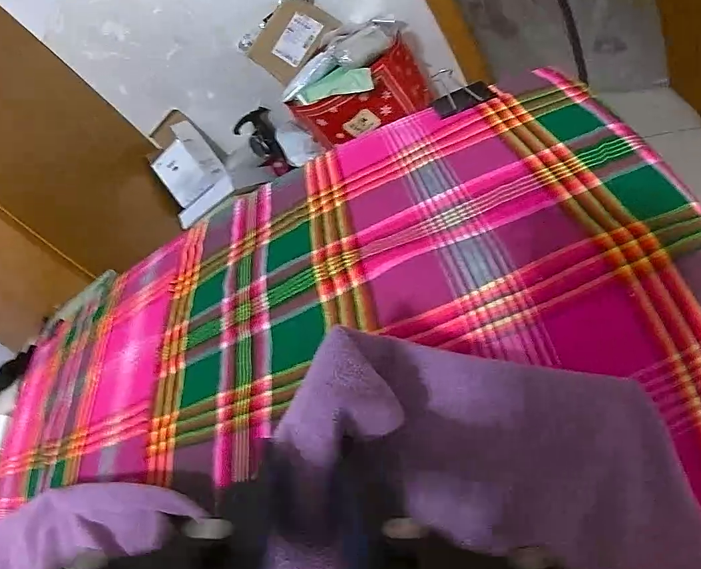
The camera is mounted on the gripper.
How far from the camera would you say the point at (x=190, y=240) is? 37.3 cm
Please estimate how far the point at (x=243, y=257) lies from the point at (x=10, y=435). 45.9 cm
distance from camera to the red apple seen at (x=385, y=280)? No red apple visible
